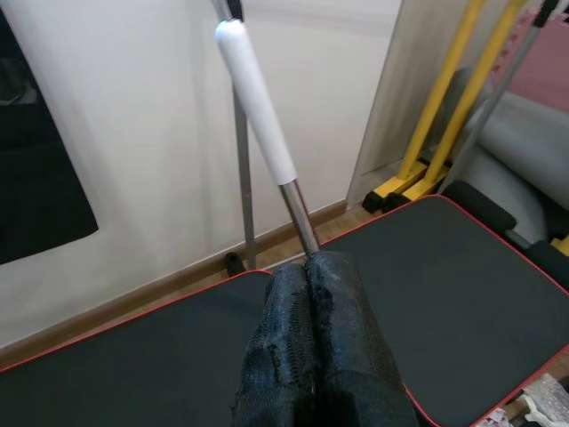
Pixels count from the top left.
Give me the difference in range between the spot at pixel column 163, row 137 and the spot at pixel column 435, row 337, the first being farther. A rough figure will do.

8 inches

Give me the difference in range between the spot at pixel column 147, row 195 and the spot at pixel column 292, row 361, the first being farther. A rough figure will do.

25 inches

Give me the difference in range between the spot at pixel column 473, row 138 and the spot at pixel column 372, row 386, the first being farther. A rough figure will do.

34 inches

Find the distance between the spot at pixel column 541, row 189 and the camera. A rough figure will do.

40 inches

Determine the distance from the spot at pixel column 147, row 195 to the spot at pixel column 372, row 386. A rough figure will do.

28 inches

